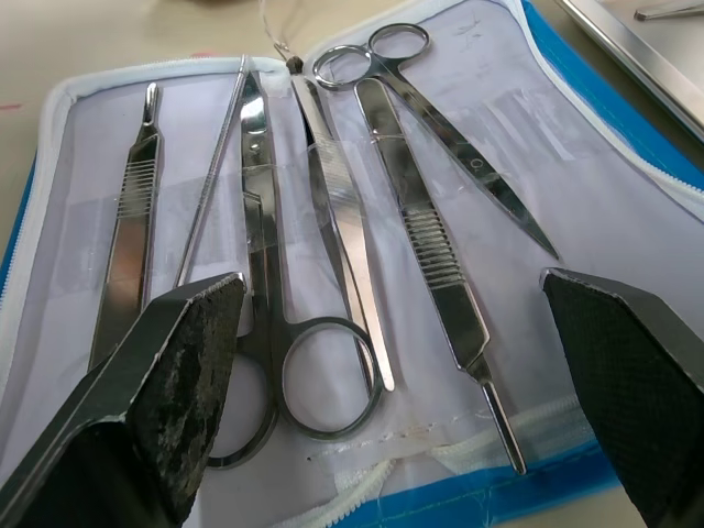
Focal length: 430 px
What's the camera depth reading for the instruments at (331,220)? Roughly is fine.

11 centimeters

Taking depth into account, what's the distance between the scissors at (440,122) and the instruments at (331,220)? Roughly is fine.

5 centimeters

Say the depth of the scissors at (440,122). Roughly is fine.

13 centimeters

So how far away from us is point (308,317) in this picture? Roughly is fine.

10 centimeters

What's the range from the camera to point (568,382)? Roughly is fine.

9 centimeters

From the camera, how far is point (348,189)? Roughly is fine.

12 centimeters

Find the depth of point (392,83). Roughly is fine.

14 centimeters

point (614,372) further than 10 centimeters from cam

No

